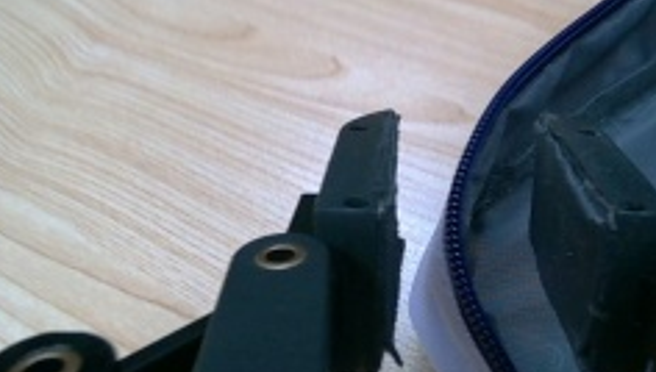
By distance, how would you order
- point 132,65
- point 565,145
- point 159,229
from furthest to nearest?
point 132,65
point 159,229
point 565,145

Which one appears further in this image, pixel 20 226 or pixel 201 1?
pixel 201 1

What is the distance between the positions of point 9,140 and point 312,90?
0.105 metres

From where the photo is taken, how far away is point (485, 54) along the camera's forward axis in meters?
0.208

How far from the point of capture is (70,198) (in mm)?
205

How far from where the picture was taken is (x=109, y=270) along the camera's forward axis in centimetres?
18.7

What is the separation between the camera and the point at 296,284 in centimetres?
6.8

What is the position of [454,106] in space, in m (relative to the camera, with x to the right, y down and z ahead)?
(0.043, -0.027, 0.198)

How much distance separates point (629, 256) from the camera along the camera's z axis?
0.069 m

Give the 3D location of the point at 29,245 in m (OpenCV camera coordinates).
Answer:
(-0.089, 0.017, 0.198)

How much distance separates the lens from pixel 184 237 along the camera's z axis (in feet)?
0.620

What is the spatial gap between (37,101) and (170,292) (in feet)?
0.333

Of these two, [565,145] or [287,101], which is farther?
[287,101]

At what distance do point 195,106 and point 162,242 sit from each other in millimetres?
53

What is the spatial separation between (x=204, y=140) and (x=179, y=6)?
7.4 cm

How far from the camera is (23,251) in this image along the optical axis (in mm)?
197

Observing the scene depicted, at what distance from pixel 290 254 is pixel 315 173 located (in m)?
0.120

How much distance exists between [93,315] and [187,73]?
0.301 ft

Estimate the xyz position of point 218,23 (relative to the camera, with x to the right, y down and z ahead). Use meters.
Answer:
(-0.042, -0.064, 0.241)

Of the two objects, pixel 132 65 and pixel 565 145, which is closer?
pixel 565 145

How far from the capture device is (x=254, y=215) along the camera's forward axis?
0.189m

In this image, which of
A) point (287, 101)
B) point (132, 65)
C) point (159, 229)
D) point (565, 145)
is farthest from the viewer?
point (132, 65)

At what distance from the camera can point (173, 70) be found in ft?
0.756
